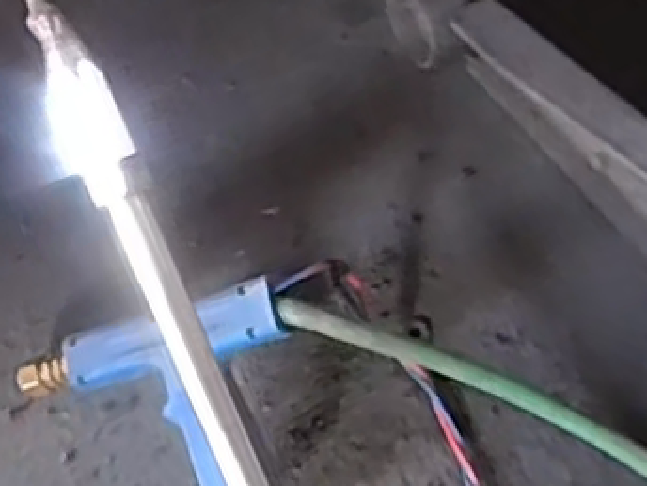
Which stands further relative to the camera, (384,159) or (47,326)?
(384,159)

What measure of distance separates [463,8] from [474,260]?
0.220 metres

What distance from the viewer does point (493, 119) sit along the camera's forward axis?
0.905 meters

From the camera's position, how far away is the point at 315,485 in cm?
73.2

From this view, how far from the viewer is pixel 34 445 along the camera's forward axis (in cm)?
74.9

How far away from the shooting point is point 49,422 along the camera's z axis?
0.758m

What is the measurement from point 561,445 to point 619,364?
0.089 m

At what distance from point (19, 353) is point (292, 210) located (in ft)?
0.792

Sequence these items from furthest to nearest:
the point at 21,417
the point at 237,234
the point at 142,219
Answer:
the point at 237,234 → the point at 21,417 → the point at 142,219

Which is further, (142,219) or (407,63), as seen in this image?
(407,63)

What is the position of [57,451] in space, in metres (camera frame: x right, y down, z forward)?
(-0.189, 0.147, 0.745)

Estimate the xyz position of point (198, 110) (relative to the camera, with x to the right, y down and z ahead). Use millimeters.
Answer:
(-114, -120, 945)

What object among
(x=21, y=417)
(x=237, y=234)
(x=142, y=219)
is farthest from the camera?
(x=237, y=234)

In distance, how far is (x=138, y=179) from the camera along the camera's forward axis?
397mm

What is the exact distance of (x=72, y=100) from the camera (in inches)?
15.51

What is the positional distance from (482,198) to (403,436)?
21.9 cm

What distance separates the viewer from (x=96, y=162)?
1.302 feet

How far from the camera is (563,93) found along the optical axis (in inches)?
30.97

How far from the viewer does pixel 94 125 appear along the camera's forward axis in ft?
1.297

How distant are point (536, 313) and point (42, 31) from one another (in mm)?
501

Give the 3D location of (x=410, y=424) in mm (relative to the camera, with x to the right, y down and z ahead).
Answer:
(61, 127, 752)

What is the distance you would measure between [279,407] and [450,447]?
123mm
